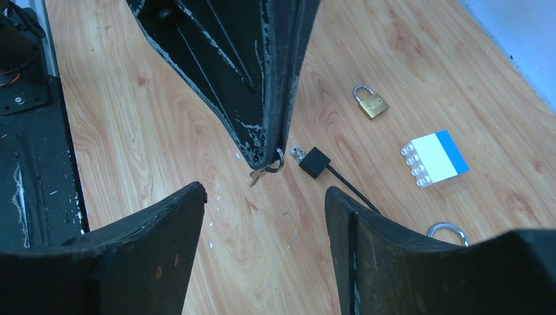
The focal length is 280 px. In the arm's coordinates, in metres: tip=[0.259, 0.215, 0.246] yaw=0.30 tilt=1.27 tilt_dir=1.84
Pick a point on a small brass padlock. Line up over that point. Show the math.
Small brass padlock: at (373, 105)
Spot straight below the gripper: (263, 189)
Error right in the picture ≈ 0.169 m
Error up in the picture ≈ 0.193 m
Picture right, in the arm's axes = (cos(yaw), sin(yaw)) = (cos(0.30), sin(0.30)) = (0.955, 0.296)
Picture up, in the arm's axes = (-sin(yaw), cos(yaw)) = (-0.296, 0.955)
Move = error right * picture right + error up * picture up = 0.169 * (0.955, 0.296) + 0.193 * (-0.296, 0.955) = (0.104, 0.234) m
Target = tip + move = (0.259, 0.215) + (0.104, 0.234) = (0.363, 0.449) m
Length of the move = sqrt(0.104^2 + 0.234^2) = 0.256 m
Lined up before moving (within 0.02 m)? 0.256 >= 0.02, so no
